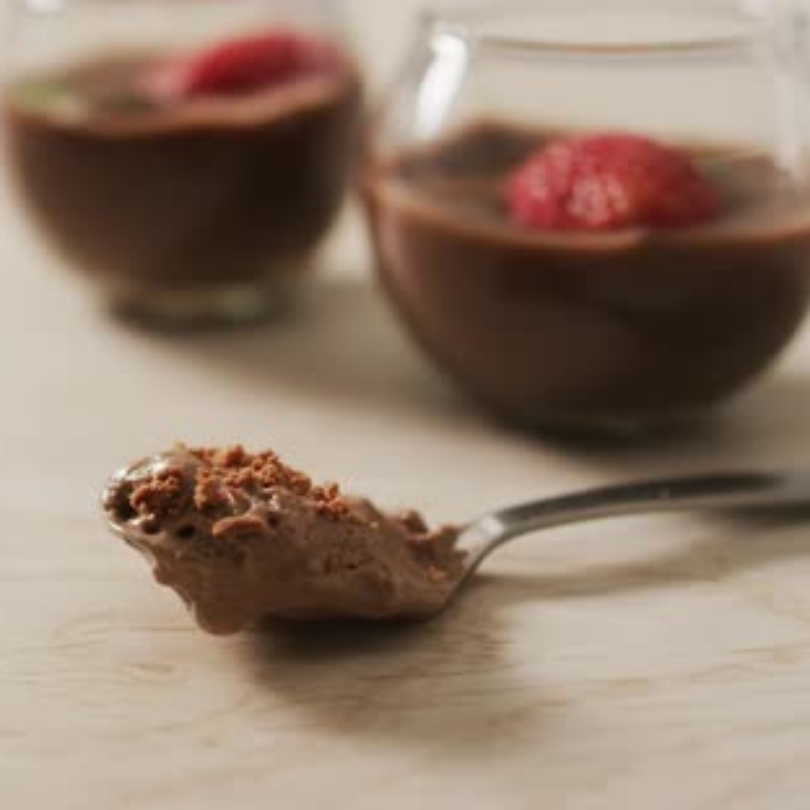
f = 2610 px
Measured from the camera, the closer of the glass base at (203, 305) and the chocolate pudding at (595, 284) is the chocolate pudding.
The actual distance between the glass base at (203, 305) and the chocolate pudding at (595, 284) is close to 10 cm.
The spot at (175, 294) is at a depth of 45 cm.
